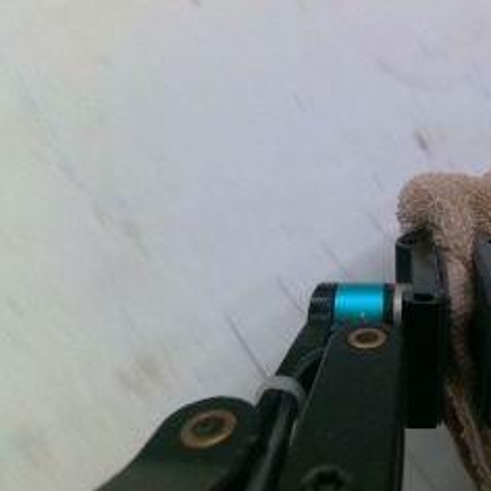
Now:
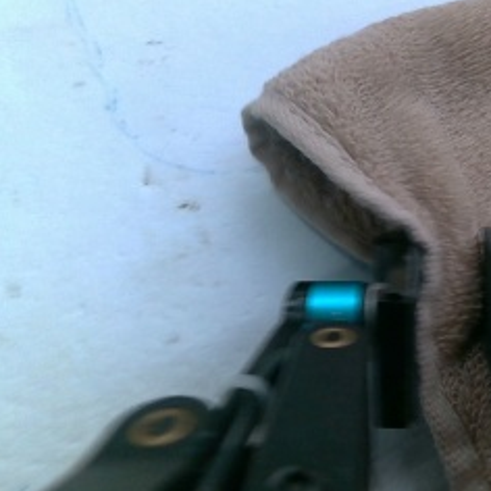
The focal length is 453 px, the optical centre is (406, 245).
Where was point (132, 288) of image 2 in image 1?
[97, 292]
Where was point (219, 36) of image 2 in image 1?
[142, 100]
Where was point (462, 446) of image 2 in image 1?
moved
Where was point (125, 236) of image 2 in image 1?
[88, 258]
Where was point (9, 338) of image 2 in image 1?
[18, 339]
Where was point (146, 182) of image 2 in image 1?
[99, 218]
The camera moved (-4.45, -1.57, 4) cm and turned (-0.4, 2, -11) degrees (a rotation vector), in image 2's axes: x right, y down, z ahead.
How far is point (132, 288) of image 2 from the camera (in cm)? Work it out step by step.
In image 1: (97, 292)
Lens distortion: small
Corrected for the turn = (97, 292) rotated by (0.4, -2, 11) degrees = (70, 227)
Disparity in x = 70 - 132 = -62 px
Pixels from centre = 70 - 406 = -336 px
Depth = (focal length * move right - pixels from centre * move ahead) / disparity = (453 * (-4.45) - (-336) * 4) / (-62) = (-2015.85 - (-1344)) / (-62) = -671.85 / (-62) = 10.8 cm
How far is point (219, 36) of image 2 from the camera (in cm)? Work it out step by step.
In image 1: (142, 100)
Lens distortion: small
Corrected for the turn = (142, 100) rotated by (0.4, -2, 11) degrees = (154, 43)
Disparity in x = 154 - 219 = -65 px
Pixels from centre = 154 - 406 = -252 px
Depth = (focal length * move right - pixels from centre * move ahead) / disparity = (453 * (-4.45) - (-252) * 4) / (-65) = (-2015.85 - (-1008)) / (-65) = -1007.85 / (-65) = 15.5 cm
